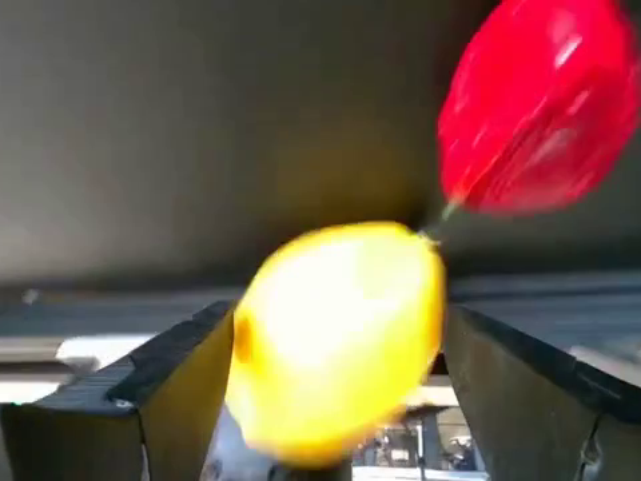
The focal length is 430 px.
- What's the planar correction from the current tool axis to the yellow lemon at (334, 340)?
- The move is 0.003m to the left and 0.000m down.
